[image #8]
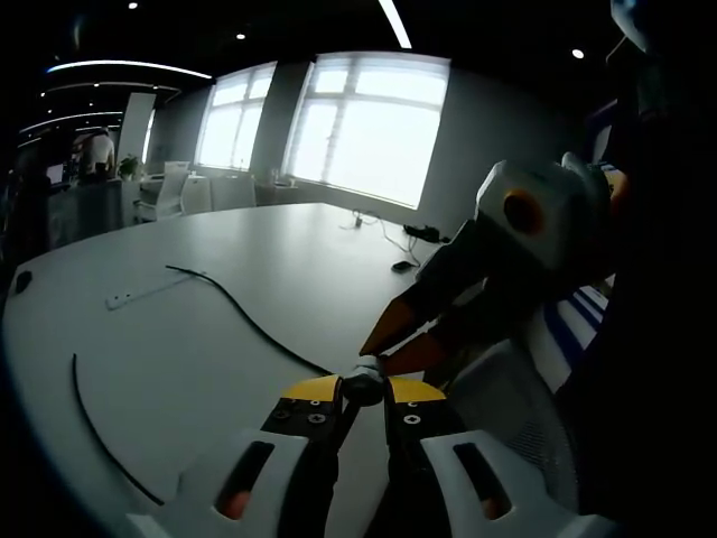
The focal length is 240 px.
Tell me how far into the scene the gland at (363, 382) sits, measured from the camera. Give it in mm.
From the lens, the gland at (363, 382) is about 108 millimetres away.

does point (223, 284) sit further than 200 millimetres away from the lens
yes

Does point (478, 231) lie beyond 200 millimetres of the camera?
no

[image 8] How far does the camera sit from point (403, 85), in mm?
The depth of point (403, 85) is 2039 millimetres.

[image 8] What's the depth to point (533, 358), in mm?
The distance between the camera and point (533, 358) comes out to 223 millimetres.

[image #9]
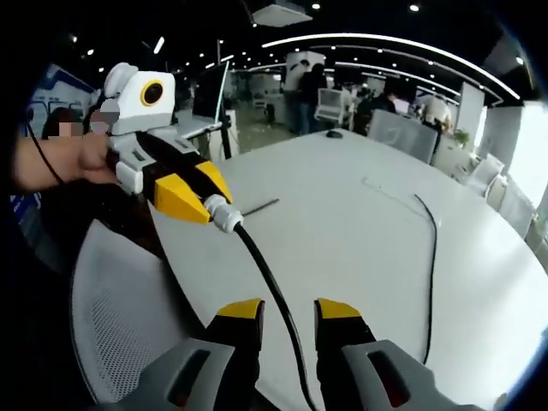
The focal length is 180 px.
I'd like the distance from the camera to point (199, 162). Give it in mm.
Point (199, 162) is at a depth of 150 millimetres.

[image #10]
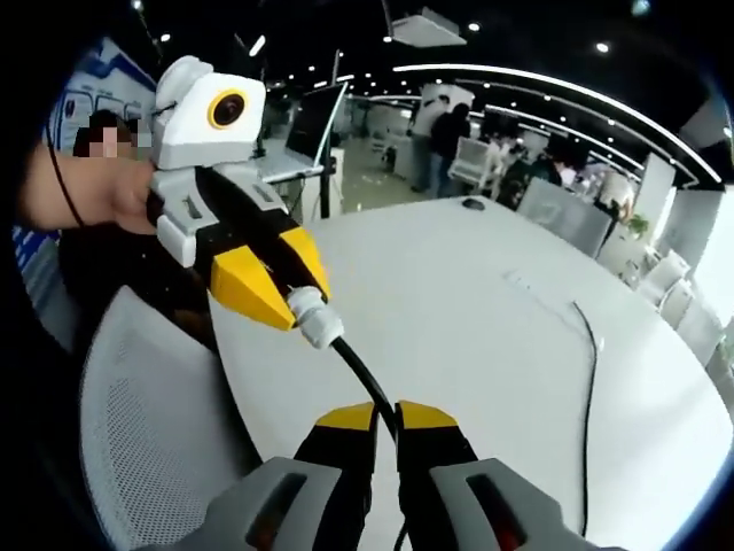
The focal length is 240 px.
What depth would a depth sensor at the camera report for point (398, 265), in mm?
In this image, the depth of point (398, 265) is roughly 509 millimetres.

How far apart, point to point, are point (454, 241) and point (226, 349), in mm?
Point (226, 349) lies at a distance from point (454, 241) of about 589 millimetres.

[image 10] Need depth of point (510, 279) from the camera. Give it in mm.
The camera is separated from point (510, 279) by 520 millimetres.

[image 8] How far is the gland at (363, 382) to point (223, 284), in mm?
The vector from the gland at (363, 382) to point (223, 284) has a length of 527 millimetres.

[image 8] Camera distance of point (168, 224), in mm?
The depth at point (168, 224) is 774 millimetres.

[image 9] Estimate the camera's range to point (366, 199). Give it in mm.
Point (366, 199) has a depth from the camera of 479 millimetres.

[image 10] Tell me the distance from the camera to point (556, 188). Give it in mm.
The range from the camera to point (556, 188) is 829 millimetres.

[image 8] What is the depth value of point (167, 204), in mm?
The range from the camera to point (167, 204) is 1873 millimetres.

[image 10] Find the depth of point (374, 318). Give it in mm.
The z-distance from the camera to point (374, 318) is 385 millimetres.

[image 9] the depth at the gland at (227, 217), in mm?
The gland at (227, 217) has a depth from the camera of 123 millimetres.

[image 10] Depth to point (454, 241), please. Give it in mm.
From where the picture was taken, point (454, 241) is about 636 millimetres away.

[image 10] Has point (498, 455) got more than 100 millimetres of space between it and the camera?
yes

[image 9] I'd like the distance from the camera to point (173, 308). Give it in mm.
Relative to the camera, point (173, 308) sits at a depth of 241 millimetres.

